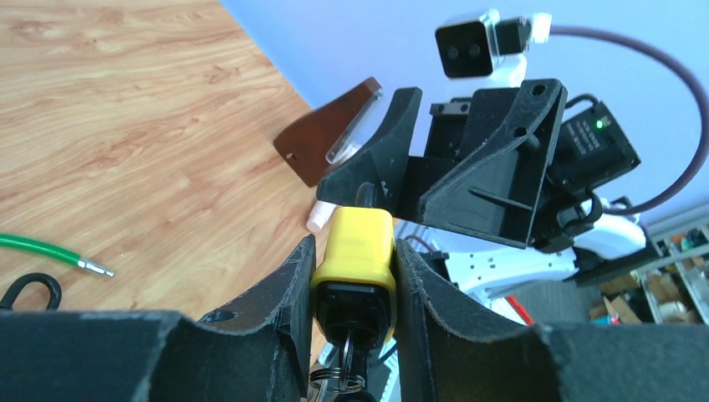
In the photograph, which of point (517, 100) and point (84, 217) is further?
point (84, 217)

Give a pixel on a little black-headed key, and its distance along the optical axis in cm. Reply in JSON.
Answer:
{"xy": [354, 353], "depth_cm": 11.6}

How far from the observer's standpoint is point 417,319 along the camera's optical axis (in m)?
0.090

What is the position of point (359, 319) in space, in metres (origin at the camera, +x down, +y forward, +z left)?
(0.037, 0.116, 0.001)

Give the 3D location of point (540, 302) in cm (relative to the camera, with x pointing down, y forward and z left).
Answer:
(83.2, 304.2, -151.9)

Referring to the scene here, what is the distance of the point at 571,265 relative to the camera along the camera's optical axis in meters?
0.512

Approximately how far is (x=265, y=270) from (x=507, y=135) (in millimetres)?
391

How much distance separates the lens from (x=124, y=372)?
0.031 m

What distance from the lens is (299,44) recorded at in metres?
0.777

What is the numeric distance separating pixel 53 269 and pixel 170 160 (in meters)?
0.190

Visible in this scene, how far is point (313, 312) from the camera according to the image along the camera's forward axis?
117mm

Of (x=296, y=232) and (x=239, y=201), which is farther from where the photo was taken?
(x=296, y=232)

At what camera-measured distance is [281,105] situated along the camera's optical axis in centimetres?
69.6

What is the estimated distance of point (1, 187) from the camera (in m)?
0.349

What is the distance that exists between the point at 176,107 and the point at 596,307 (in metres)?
4.406

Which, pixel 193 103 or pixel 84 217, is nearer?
pixel 84 217

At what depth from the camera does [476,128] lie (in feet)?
0.788

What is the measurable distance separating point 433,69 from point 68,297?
0.649 m
